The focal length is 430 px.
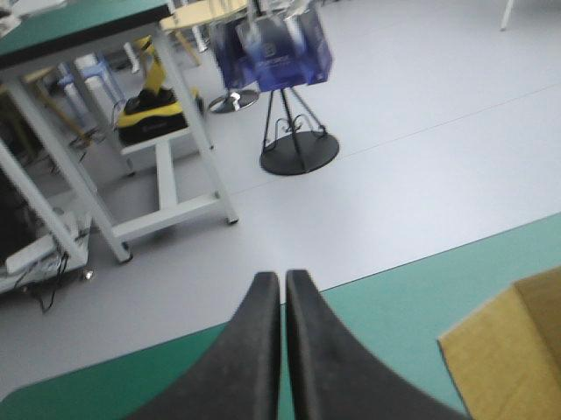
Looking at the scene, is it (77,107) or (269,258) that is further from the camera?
(77,107)

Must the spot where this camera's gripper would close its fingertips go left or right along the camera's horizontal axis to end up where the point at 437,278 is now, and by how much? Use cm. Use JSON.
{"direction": "right", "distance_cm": 21.6}

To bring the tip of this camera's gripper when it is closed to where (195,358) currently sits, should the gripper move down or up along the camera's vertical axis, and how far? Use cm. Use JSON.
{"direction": "down", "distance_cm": 19.3}

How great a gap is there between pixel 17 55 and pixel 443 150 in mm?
1939

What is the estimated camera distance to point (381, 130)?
2.594 meters

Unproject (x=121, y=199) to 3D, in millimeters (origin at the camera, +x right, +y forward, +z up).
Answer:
(-928, 2585, -62)

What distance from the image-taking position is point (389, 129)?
259.1cm

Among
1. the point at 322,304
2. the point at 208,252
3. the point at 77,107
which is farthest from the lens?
the point at 77,107

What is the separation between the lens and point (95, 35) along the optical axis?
1531mm

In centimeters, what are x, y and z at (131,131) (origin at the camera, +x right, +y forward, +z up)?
(-106.6, 318.5, 41.7)

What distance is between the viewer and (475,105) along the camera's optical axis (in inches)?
101.57

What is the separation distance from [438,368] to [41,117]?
1659mm

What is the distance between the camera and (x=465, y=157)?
2178 mm

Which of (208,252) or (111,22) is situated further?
(208,252)

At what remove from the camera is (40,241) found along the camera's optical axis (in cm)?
197.4

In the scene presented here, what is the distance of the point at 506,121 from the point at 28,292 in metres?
2.528

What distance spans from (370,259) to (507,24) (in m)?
2.785

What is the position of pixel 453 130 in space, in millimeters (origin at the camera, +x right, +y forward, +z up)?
(969, 2409, 320)

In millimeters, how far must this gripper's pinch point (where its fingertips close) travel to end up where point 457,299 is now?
506

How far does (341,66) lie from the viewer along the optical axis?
3.632 metres

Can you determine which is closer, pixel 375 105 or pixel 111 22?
pixel 111 22

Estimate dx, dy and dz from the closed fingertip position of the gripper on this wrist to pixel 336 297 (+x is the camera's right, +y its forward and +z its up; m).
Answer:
(0.080, 0.487, -0.122)

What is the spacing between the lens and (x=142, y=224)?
2055 mm

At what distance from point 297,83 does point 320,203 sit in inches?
24.49

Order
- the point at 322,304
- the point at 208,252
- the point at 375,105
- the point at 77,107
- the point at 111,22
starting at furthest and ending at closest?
the point at 77,107, the point at 375,105, the point at 208,252, the point at 111,22, the point at 322,304

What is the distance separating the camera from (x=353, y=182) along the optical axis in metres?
2.228

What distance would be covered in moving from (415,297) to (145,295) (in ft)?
4.972
